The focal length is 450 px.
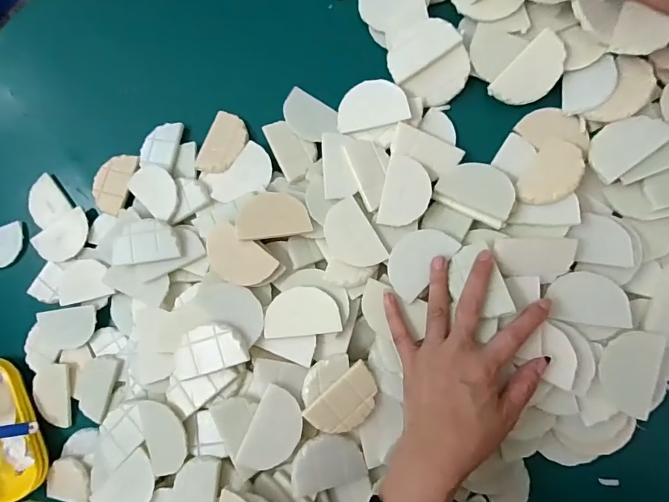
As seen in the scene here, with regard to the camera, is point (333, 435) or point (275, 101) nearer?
point (333, 435)

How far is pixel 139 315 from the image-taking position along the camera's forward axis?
1.423 feet

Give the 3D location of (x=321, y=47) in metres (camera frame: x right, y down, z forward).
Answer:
(-0.015, -0.216, 0.476)

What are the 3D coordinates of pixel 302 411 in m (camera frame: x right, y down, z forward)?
(-0.029, 0.140, 0.390)

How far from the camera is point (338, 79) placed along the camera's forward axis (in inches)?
18.97

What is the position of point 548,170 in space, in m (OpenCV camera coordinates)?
(0.192, -0.073, 0.413)

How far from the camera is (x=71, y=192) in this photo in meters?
0.49

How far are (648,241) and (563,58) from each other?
0.18 metres

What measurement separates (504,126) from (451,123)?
48 mm

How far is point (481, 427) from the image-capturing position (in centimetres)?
32.5

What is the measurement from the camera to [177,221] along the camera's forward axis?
44.9 cm

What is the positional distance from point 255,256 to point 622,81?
0.36 meters

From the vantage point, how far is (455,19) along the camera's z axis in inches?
17.04

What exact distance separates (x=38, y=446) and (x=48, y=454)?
0.01 meters

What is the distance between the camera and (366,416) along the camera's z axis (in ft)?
1.30

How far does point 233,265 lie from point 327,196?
0.11m

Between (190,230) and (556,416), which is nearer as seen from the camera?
(556,416)

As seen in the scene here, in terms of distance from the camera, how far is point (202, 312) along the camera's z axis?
15.68 inches

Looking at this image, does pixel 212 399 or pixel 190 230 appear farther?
pixel 190 230

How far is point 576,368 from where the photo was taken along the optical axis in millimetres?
370

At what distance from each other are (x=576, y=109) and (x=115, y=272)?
463 millimetres
